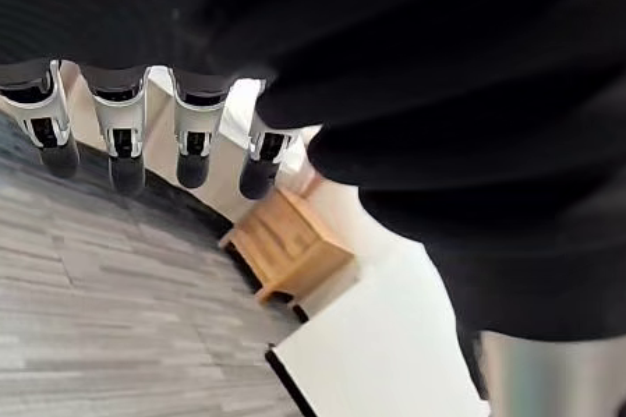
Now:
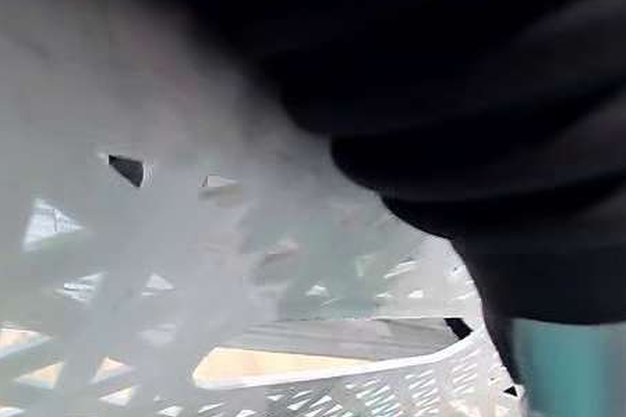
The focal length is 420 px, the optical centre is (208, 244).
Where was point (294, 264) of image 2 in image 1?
out of view
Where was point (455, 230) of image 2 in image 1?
on the gripper
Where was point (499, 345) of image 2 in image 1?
on the gripper
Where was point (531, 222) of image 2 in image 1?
on the gripper
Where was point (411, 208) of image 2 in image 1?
on the gripper
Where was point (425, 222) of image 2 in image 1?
on the gripper
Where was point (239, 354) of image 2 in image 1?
out of view
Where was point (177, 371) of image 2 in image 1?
out of view
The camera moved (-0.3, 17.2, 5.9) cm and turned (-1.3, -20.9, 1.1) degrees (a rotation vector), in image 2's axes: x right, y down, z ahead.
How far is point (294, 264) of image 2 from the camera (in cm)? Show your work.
In image 1: out of view, so can't triangulate
Depth: about 8.7 cm
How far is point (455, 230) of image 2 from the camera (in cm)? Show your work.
In image 1: it moves with the camera, so can't triangulate
Depth: about 7.0 cm
